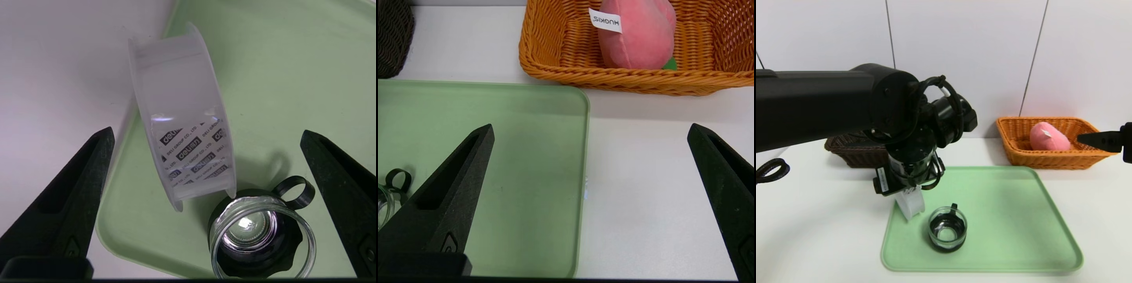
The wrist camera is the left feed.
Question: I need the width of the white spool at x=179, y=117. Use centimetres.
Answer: 3.6

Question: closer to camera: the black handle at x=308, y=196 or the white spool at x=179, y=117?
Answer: white spool

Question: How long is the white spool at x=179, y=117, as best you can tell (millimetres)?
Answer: 82

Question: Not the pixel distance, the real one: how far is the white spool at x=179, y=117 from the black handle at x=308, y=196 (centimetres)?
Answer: 13.0

